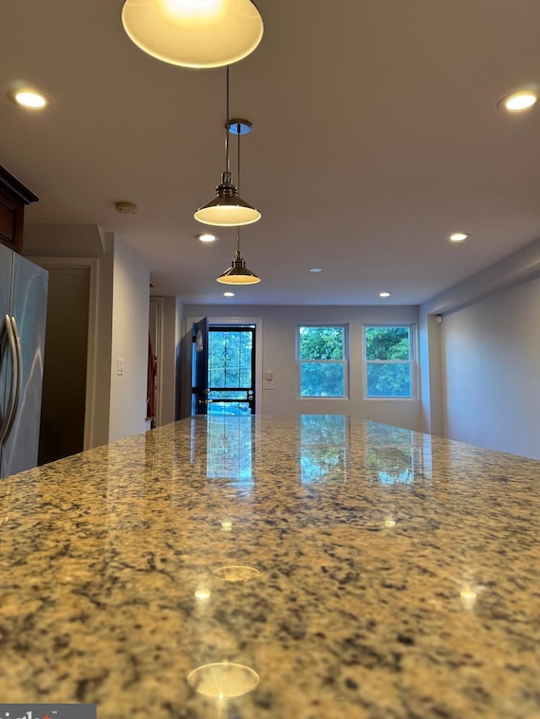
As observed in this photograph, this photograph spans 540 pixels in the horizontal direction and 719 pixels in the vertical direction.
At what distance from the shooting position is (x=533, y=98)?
2016 mm

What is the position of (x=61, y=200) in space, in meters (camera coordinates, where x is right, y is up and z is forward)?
(-1.30, 0.99, 3.19)

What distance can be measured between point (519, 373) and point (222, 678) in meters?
4.99

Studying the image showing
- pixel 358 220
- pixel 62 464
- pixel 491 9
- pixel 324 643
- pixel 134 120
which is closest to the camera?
pixel 324 643

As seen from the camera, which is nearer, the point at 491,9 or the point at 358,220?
the point at 491,9

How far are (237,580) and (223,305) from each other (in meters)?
6.79

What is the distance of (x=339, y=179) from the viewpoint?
2.83 meters

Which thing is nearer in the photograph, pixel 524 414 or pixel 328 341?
pixel 524 414

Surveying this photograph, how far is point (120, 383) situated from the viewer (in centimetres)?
407

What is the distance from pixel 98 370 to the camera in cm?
379

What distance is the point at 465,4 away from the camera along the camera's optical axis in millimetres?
1520

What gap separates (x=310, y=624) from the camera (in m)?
0.40

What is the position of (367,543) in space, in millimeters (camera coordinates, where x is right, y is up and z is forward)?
(109, -206, 588)

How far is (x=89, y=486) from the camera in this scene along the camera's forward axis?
3.03 feet

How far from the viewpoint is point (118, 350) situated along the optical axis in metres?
3.98

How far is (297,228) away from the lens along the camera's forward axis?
12.0 feet

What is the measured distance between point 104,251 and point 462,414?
4.48m

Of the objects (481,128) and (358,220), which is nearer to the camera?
(481,128)

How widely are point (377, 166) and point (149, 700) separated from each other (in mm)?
2726

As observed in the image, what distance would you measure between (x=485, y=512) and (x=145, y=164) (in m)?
2.47

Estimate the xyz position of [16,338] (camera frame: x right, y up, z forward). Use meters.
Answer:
(-1.26, 0.11, 2.59)

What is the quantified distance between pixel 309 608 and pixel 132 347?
4169mm

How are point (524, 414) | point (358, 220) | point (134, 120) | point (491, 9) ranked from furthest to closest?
point (524, 414) > point (358, 220) > point (134, 120) > point (491, 9)
